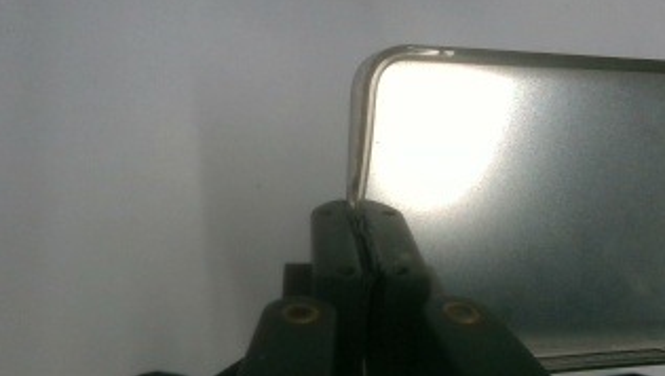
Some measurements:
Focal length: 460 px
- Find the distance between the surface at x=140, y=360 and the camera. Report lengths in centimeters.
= 12.9
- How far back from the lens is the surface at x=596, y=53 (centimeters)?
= 27.1
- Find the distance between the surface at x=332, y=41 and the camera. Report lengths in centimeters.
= 20.0
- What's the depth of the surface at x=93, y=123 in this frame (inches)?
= 5.9
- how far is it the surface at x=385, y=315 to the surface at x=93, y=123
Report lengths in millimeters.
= 123
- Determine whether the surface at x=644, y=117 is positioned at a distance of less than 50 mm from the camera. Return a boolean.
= False
